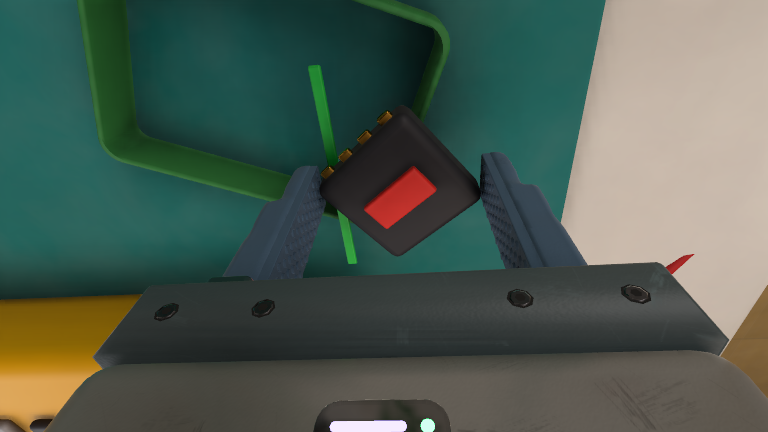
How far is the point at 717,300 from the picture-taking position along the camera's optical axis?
250 mm

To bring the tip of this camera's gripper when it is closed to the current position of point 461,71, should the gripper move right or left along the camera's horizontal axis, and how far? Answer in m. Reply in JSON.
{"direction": "right", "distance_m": 0.029}

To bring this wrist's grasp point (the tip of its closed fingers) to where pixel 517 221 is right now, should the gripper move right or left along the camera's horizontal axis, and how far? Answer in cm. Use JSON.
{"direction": "right", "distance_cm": 3.4}

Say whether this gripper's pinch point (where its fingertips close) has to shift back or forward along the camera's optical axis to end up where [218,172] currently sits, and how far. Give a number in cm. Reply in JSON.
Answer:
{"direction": "forward", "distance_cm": 2.4}

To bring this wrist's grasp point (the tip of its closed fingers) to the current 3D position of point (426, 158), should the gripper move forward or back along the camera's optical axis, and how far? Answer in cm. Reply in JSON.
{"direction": "back", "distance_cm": 2.3}

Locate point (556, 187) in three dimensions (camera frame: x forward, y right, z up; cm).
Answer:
(20.0, 9.4, 1.6)

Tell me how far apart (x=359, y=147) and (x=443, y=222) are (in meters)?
0.047

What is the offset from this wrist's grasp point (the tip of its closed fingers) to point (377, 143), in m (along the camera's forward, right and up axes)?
(-0.026, -0.009, 0.011)

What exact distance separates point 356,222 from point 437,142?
1.88 inches

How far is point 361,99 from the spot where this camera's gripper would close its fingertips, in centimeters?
4.6

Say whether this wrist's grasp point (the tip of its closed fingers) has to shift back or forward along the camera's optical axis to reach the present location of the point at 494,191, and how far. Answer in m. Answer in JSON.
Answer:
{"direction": "back", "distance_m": 0.030}

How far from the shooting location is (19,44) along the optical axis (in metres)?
0.169

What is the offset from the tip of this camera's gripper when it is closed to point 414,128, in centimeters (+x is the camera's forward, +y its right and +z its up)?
(-2.9, 0.4, 1.6)

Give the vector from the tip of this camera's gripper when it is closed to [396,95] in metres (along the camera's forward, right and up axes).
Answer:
(0.013, -0.001, 0.041)

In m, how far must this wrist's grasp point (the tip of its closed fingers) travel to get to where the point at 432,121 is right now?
0.040

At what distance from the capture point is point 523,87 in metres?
0.171

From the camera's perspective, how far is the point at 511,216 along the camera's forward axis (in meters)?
0.114

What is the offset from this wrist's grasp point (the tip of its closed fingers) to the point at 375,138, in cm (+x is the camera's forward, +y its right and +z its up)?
(-2.5, -1.0, 1.3)

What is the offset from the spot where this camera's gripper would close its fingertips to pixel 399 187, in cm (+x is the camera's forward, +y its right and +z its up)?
(-1.9, -0.1, -0.5)

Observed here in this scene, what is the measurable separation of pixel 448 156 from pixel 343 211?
0.049m
